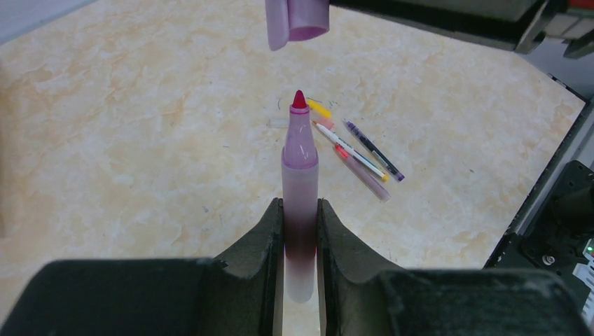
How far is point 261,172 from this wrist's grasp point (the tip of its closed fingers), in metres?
0.27

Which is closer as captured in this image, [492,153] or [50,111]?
[50,111]

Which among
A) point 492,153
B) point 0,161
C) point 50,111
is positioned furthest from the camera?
point 492,153

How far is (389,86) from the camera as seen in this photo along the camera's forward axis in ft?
1.63

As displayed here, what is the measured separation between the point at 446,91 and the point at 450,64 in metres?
0.06

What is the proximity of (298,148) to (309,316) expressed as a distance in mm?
302

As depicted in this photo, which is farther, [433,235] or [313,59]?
[313,59]

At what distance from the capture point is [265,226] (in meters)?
0.11

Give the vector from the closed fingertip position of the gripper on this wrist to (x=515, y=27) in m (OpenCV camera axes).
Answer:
(0.042, -0.047, -0.090)

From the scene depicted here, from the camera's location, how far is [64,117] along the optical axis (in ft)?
1.32

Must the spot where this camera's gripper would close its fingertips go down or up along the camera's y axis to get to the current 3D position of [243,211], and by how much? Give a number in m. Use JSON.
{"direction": "down", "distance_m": 0.036}

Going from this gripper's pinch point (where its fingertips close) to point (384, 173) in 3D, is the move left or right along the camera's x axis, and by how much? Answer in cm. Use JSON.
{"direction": "right", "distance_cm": 11.6}

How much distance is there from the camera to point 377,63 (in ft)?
1.68

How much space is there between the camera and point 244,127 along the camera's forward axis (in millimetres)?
433

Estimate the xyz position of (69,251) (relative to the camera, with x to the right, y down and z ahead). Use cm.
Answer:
(-26.6, 9.6, 34.3)

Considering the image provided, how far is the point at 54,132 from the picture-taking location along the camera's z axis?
1.293 ft

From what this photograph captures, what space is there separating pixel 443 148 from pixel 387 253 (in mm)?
191

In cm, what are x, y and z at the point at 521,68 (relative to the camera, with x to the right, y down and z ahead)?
(40.5, -18.4, 55.2)

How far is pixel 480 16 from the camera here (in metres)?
0.06

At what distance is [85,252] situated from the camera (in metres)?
0.34

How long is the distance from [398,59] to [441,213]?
27.1 cm

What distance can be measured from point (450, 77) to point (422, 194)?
231 millimetres

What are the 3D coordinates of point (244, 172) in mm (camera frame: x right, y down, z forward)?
(-76, 6, 406)

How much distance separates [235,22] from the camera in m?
0.51

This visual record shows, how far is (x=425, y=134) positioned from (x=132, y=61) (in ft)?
1.51

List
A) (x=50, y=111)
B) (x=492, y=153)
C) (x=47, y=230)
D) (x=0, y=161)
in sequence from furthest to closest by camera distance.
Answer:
(x=492, y=153), (x=50, y=111), (x=0, y=161), (x=47, y=230)
